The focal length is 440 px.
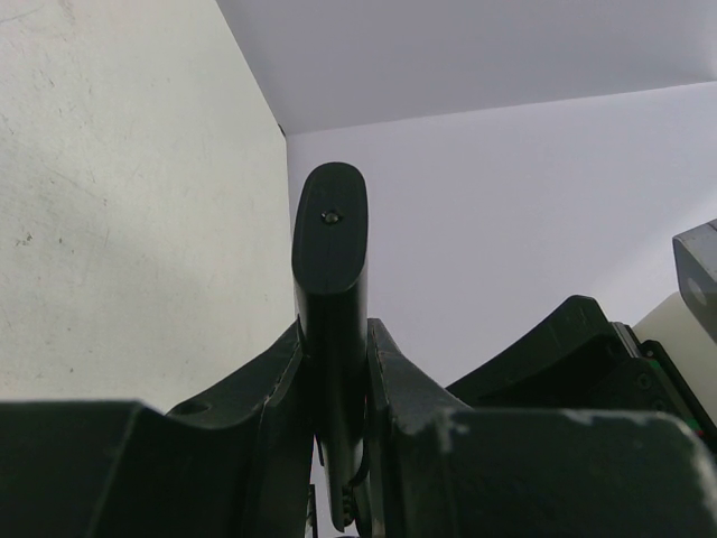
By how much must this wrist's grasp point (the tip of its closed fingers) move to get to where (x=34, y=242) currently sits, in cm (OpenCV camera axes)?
(-17.9, -3.5, 9.9)

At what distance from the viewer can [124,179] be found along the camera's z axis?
0.344 m

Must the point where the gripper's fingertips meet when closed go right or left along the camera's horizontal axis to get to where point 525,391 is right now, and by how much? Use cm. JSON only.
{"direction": "right", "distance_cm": 7.6}

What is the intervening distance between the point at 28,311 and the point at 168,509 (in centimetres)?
26.9

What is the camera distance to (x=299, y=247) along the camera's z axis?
0.255ft

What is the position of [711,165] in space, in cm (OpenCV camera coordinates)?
(72.8, -22.2, 89.0)

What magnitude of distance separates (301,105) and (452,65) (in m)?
0.307

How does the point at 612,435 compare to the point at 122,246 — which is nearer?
the point at 612,435

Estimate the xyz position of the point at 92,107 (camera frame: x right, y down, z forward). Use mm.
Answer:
(-190, -120, 314)

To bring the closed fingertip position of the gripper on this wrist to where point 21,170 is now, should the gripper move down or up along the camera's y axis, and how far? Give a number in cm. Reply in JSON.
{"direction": "up", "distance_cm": 7.5}

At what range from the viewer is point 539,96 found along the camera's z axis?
938 millimetres

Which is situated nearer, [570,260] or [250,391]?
[250,391]

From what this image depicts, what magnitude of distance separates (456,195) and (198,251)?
2.005 ft

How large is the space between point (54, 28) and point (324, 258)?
322 millimetres

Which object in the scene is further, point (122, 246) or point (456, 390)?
point (122, 246)

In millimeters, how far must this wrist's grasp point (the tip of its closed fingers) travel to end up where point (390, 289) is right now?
742

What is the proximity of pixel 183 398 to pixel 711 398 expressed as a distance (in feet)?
1.246

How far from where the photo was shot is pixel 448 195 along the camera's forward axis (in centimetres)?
92.6

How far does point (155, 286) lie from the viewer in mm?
370

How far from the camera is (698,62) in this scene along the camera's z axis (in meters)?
0.875

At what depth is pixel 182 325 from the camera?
0.409 meters

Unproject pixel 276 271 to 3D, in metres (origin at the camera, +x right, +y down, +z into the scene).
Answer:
(-0.138, -0.004, 0.764)

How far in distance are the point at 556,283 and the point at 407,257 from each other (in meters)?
0.296

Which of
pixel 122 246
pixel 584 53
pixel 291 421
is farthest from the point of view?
pixel 584 53

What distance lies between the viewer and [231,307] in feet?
1.773

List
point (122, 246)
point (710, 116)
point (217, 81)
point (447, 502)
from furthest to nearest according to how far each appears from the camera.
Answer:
1. point (710, 116)
2. point (217, 81)
3. point (122, 246)
4. point (447, 502)

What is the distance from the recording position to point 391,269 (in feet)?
2.946
